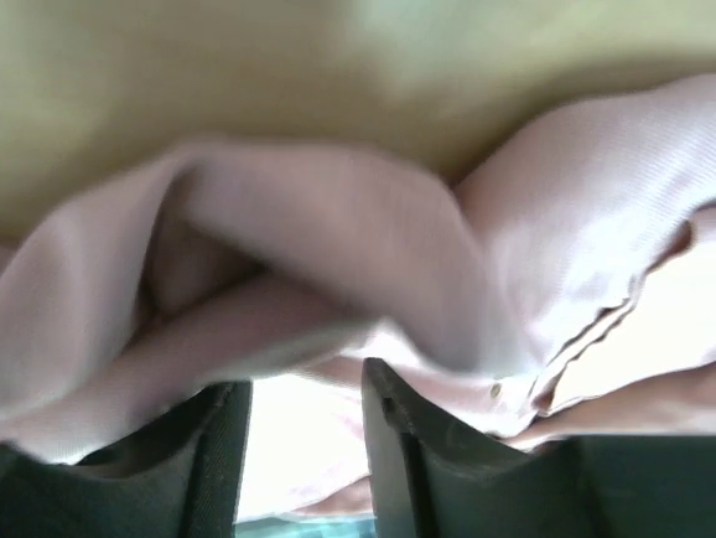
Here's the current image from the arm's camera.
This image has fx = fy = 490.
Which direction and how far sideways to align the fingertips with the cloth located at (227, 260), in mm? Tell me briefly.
Should be 19 millimetres to the left.
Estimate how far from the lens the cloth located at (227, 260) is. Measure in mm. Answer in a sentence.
It's 115 millimetres away.
